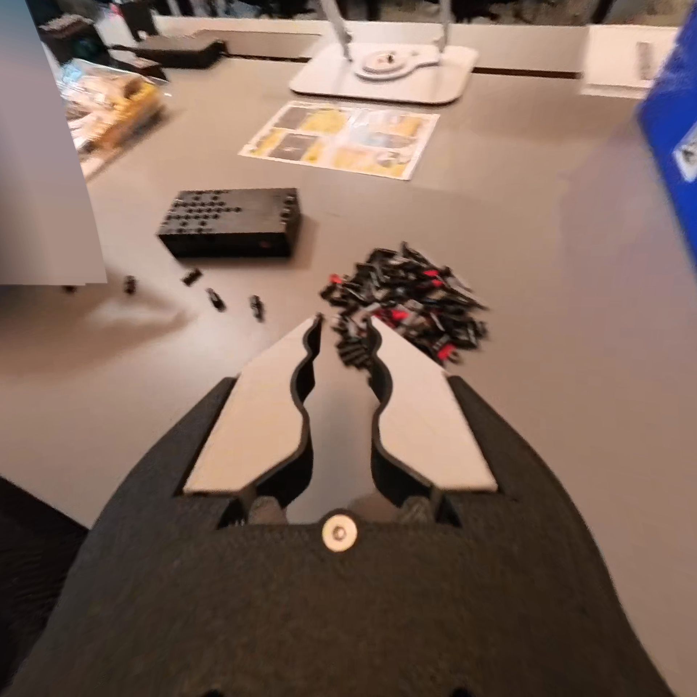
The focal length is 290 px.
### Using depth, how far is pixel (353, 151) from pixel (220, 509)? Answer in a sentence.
A straight line from pixel (353, 151) to pixel (220, 509) would be 35.1 cm long.

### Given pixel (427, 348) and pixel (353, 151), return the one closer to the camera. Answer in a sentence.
Of pixel (427, 348) and pixel (353, 151), the camera is closer to pixel (427, 348).

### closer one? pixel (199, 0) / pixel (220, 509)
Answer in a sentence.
Between pixel (199, 0) and pixel (220, 509), the one closer to the camera is pixel (220, 509).

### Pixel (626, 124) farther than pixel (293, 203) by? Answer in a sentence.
The depth offset of pixel (626, 124) relative to pixel (293, 203) is 5.4 cm.

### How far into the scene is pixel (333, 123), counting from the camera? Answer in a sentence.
Seen from the camera, pixel (333, 123) lies at a depth of 34.3 cm.

